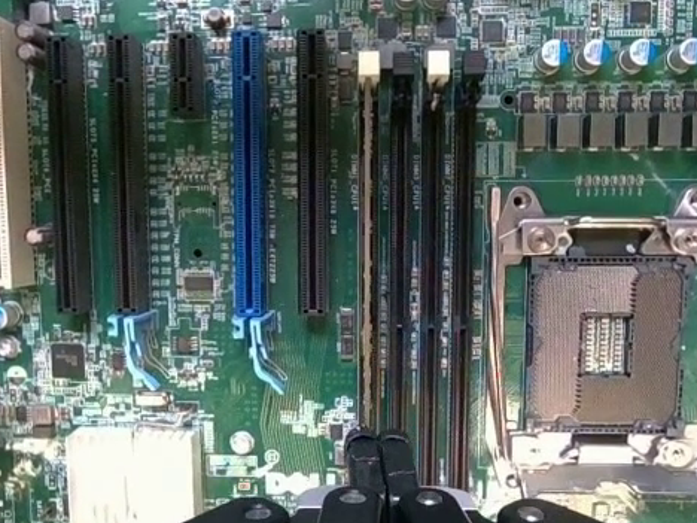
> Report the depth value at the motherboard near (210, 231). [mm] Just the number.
197
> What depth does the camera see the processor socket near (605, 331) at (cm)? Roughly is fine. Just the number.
19
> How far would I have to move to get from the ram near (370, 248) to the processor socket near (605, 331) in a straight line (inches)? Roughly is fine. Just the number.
3
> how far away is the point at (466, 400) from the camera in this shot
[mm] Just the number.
195
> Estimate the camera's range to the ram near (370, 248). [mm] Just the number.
192
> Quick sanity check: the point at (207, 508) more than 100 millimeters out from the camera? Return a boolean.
true
